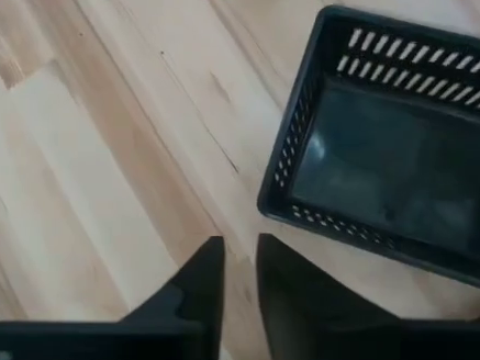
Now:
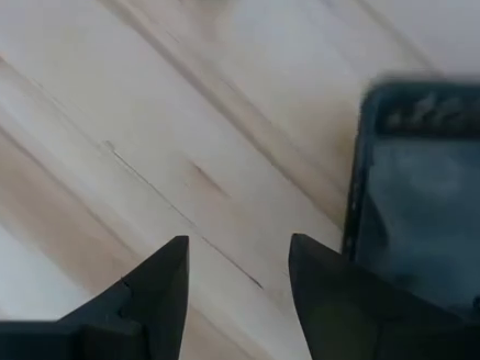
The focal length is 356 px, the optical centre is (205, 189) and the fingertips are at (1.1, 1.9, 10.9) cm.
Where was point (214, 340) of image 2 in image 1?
[198, 214]
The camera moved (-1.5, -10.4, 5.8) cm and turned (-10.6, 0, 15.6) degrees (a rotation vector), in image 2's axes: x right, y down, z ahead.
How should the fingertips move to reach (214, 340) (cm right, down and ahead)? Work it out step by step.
Same point in image 1: (198, 214)
Lens distortion: small
With the camera's turn undone = (198, 214) rotated by (10.6, 0, -15.6) degrees = (196, 150)
Shift in y = 150 - 340 = -190 px
Pixels from centre = 150 - 189 = -39 px
Depth = (focal length * move down - pixels from centre * move ahead) / shift = (356 * (-10.4) - (-39) * 5.8) / (-190) = (-3702.4 - (-226.2)) / (-190) = -3476.2 / (-190) = 18.3 cm
Right of the camera = (x - centre x) * depth / focal length = (214 - 205) * 18.3 / 356 = 0.5 cm
Down from the camera = (y - centre y) * depth / focal length = (340 - 189) * 18.3 / 356 = 7.8 cm
From the fingertips = (right, down, depth) - fingertips = (0.5, 7.8, 18.3) - (1.1, 1.9, 10.9) = (-0.6, 5.9, 7.4) cm
Would the fingertips close on that exact spot? no
